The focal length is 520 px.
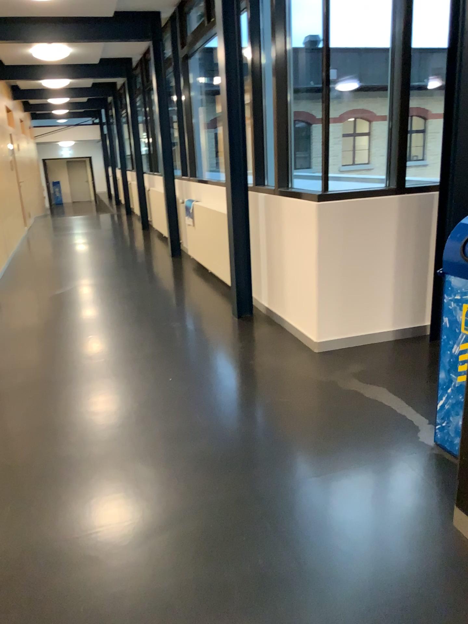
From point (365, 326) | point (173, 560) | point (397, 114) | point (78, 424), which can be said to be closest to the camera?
point (173, 560)

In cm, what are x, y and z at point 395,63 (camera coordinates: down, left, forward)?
(-158, -106, 337)

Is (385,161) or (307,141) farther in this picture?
(307,141)

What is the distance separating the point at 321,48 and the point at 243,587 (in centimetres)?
308

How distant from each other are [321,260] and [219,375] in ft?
3.43

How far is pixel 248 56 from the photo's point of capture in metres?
3.96

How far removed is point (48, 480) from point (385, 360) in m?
2.25

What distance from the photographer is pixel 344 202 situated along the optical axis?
137 inches

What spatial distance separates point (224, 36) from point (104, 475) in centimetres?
339

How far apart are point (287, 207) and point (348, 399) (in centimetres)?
152

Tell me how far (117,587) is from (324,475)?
1.00 metres

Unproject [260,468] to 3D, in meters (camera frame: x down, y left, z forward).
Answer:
(0.75, -0.13, 2.39)

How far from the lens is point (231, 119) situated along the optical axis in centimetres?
418

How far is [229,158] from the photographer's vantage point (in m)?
4.28

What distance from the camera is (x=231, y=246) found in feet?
14.7

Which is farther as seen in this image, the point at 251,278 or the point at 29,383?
the point at 251,278

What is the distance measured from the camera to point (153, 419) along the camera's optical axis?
290cm

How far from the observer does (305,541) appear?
192 cm

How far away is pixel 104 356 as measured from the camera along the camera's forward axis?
384 cm

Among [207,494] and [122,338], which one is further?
[122,338]

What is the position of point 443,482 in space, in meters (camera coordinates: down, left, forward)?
(0.77, -0.91, 2.23)

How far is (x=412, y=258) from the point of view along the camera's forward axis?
376 centimetres

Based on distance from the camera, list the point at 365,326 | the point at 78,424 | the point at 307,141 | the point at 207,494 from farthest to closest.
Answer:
the point at 307,141, the point at 365,326, the point at 78,424, the point at 207,494
